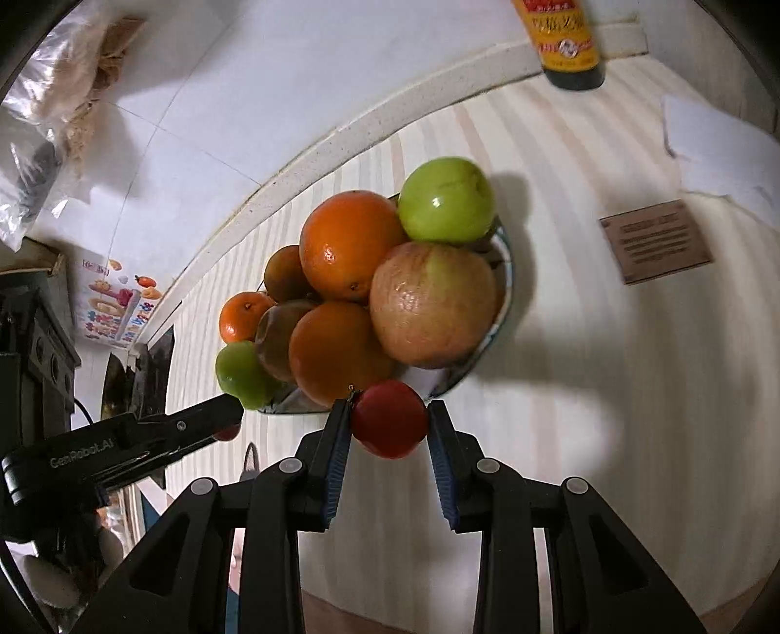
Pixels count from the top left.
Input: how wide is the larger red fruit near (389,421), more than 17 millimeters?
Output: Yes.
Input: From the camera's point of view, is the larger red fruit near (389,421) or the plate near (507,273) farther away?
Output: The plate is the farther one.
